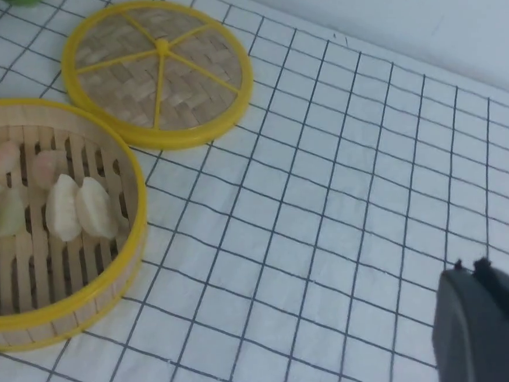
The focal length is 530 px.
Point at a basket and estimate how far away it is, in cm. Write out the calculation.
Pixel: (131, 237)
Endpoints: (13, 98), (13, 351)
Span in the image = 351 - 98 = 253 px
True span ≈ 22.9 cm
Distance = focal length * true span / span in the image = 530 * 22.9 / 253 = 48.0 cm
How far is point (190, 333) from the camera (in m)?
0.478
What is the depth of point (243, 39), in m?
0.710
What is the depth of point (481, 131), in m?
0.708
